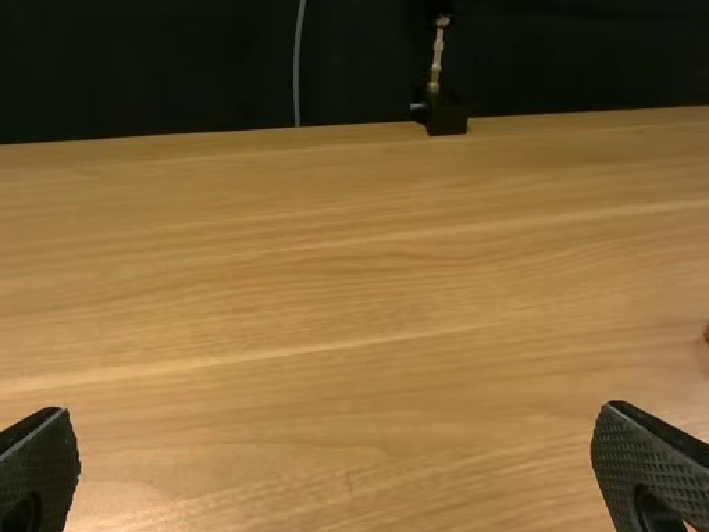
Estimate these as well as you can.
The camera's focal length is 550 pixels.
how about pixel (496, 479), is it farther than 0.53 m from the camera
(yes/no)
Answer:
no
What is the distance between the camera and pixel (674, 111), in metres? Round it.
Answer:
Close to 0.71 m.
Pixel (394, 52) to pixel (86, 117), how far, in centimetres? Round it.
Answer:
roughly 37 cm
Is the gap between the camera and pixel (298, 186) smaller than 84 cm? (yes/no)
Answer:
yes
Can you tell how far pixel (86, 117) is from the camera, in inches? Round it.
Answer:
Roughly 24 in.
